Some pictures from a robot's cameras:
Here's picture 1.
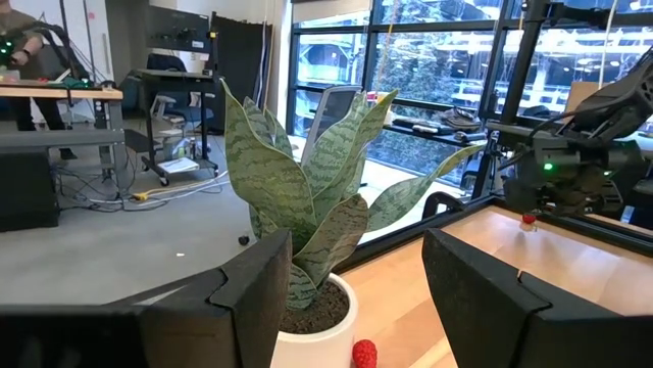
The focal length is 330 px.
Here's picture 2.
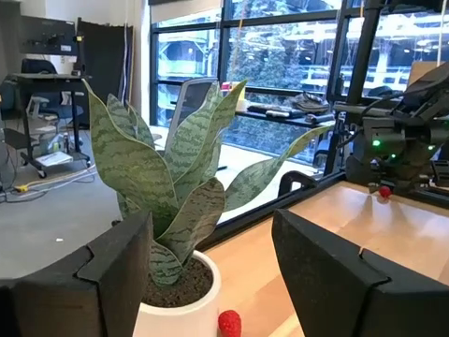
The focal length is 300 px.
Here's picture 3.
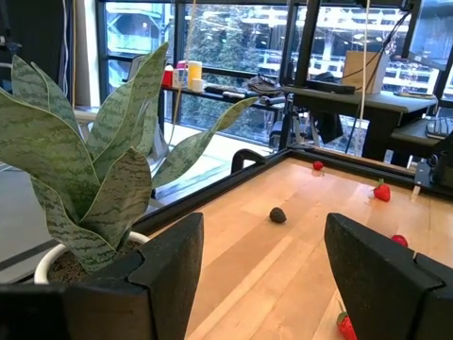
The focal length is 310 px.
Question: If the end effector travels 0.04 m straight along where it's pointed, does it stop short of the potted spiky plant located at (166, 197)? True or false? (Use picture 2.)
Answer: true

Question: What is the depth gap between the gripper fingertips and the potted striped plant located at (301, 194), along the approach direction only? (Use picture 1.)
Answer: 0.09 m.

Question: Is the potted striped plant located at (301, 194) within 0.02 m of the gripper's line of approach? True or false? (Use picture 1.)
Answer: false

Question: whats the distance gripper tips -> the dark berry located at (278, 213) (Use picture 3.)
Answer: approx 0.39 m

